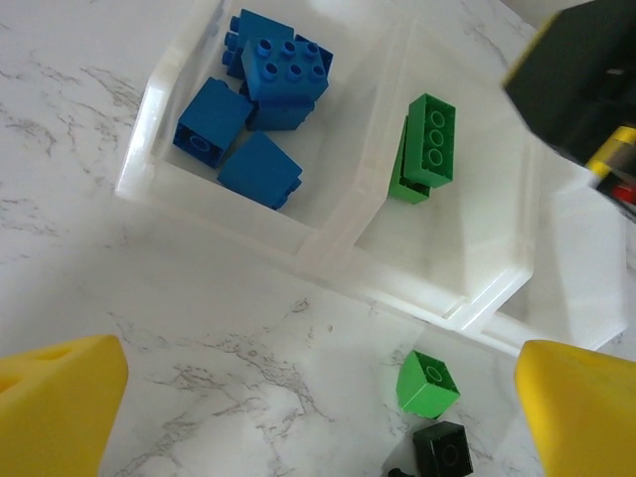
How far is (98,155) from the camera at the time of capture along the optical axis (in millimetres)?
232

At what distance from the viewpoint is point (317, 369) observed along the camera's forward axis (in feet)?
0.858

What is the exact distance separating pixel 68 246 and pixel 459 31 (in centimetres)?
42.1

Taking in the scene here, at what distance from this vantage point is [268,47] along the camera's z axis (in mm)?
235

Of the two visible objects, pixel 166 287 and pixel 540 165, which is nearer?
pixel 166 287

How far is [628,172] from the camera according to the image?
0.441ft

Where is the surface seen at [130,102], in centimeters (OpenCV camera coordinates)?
(-11.9, -8.6, 24.7)

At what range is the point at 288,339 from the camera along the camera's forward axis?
258 millimetres

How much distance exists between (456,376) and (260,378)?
16.4 cm

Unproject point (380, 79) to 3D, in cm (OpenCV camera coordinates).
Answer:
(3.9, -9.8, 24.1)

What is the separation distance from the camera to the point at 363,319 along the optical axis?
286mm

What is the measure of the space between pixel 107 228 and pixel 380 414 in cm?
21.8

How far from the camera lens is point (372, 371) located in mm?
279

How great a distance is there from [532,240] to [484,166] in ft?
0.250

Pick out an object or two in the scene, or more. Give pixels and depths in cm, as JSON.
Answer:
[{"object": "loose green lego", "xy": [427, 382], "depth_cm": 26.1}]

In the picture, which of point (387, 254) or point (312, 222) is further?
point (387, 254)

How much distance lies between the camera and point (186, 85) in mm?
220
